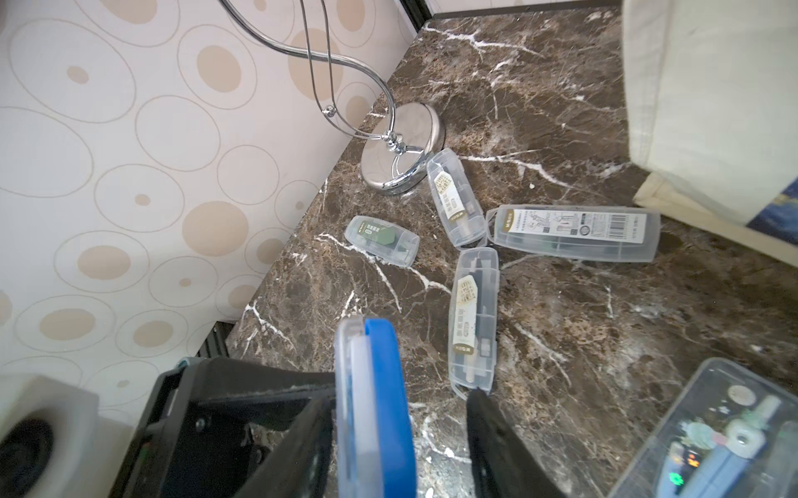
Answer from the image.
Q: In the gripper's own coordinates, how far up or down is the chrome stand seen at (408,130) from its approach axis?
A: 47 mm up.
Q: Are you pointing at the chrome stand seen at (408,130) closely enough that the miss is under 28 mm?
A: No
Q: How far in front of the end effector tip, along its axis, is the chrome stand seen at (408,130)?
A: 384 mm forward.
